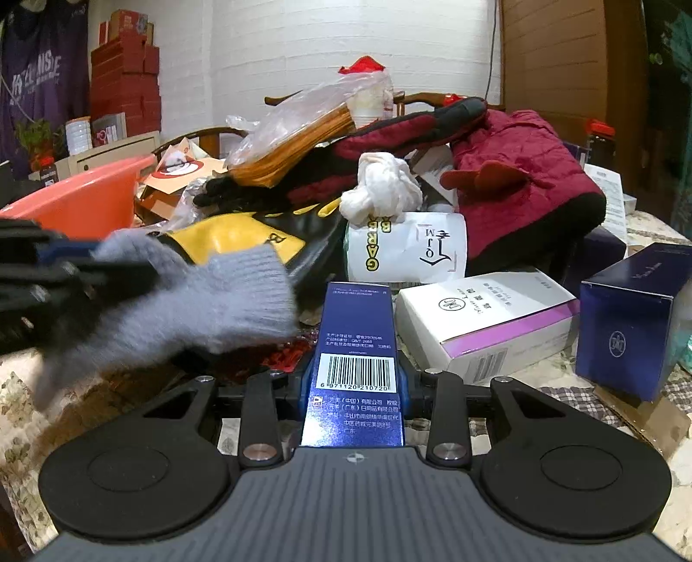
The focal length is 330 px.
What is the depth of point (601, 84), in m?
0.564
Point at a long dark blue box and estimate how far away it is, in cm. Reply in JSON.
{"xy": [354, 403], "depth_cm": 10.1}
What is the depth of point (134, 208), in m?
0.340
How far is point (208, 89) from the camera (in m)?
1.359
